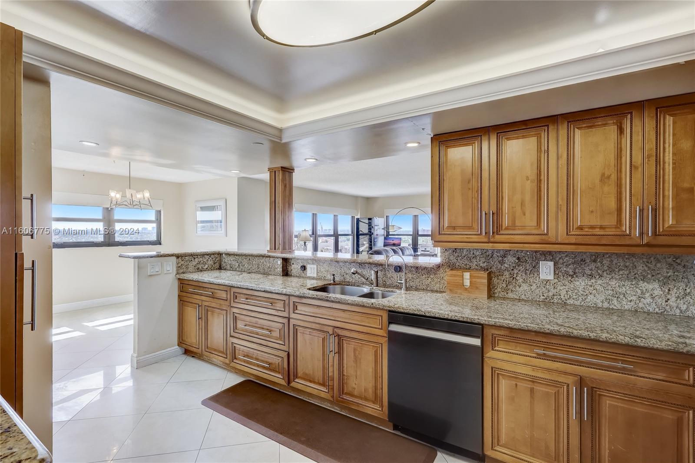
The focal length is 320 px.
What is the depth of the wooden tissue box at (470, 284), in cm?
243.9
